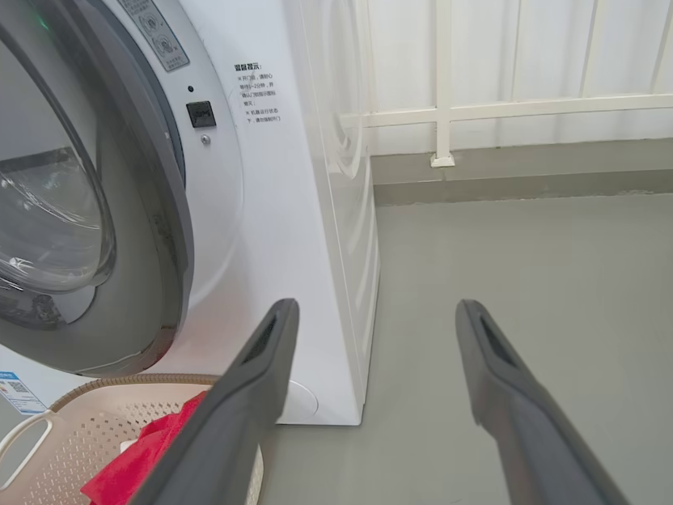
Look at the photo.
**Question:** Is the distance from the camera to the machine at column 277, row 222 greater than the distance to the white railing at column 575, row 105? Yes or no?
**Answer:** No

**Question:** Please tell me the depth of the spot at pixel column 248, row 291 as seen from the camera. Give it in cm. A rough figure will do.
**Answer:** 47 cm

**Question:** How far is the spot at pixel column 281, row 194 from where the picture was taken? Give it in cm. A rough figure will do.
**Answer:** 40 cm

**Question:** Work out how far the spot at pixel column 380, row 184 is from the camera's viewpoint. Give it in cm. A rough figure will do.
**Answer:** 126 cm

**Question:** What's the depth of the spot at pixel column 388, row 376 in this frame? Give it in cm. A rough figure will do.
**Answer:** 69 cm

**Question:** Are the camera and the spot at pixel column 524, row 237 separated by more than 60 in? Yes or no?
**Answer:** No

